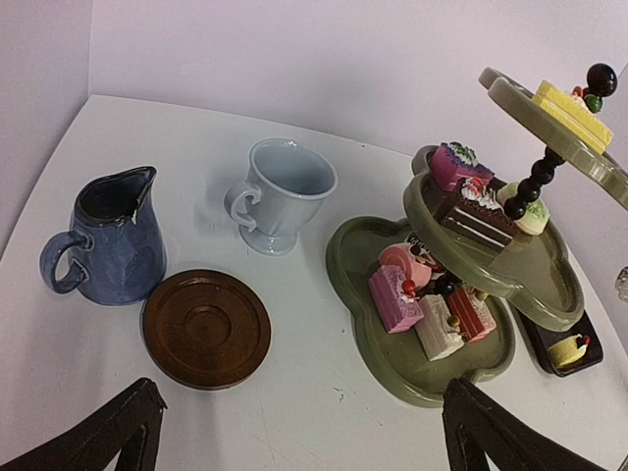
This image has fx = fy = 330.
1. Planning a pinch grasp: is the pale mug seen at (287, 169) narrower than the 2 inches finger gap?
No
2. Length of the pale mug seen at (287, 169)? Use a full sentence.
The real-world length of the pale mug seen at (287, 169) comes to approximately 4.5 inches.
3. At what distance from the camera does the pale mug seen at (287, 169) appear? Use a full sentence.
The camera depth at the pale mug seen at (287, 169) is 13.4 inches.
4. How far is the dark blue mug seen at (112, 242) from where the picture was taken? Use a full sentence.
In this image, the depth of the dark blue mug seen at (112, 242) is roughly 8.5 inches.
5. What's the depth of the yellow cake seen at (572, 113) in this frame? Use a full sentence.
Along the camera's viewing axis, the yellow cake seen at (572, 113) is 6.8 inches out.
